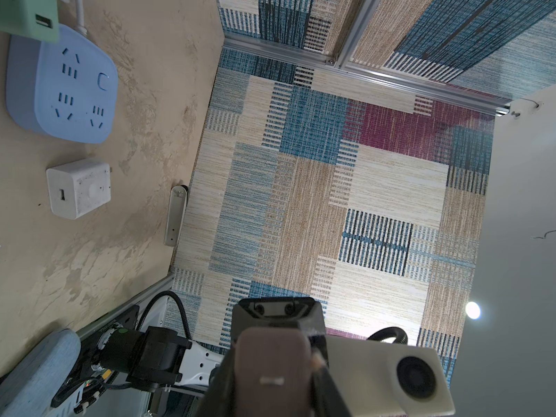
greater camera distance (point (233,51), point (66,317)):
Point (233,51)
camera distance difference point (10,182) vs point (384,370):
0.055 m
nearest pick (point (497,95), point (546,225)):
Point (497,95)
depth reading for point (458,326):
0.760 m
